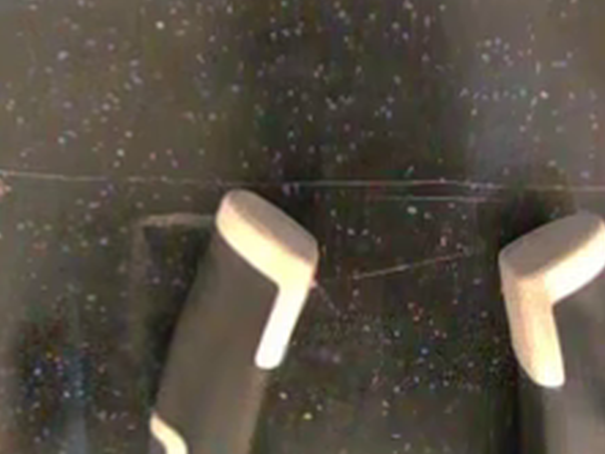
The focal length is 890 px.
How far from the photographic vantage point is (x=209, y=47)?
104 mm

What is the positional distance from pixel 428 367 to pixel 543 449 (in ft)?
0.060

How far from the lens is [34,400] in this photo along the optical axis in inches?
4.45

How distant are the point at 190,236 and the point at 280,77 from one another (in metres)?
0.022

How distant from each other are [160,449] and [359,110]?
45mm

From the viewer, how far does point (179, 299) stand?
0.110 metres

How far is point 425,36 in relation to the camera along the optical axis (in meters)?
0.104

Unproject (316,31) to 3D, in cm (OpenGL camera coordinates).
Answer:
(0.2, 2.3, -10.4)

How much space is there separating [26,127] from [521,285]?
60 mm

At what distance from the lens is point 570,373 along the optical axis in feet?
0.312

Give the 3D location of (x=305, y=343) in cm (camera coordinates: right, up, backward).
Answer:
(0.1, -1.4, -11.1)

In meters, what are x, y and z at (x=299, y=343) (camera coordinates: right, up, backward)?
(0.000, -0.014, -0.111)

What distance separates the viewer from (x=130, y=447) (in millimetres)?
114

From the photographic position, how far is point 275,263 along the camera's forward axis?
9.4cm

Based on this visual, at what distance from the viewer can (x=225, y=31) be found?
104 millimetres

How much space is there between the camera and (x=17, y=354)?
0.367 ft

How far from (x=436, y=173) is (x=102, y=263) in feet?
0.138
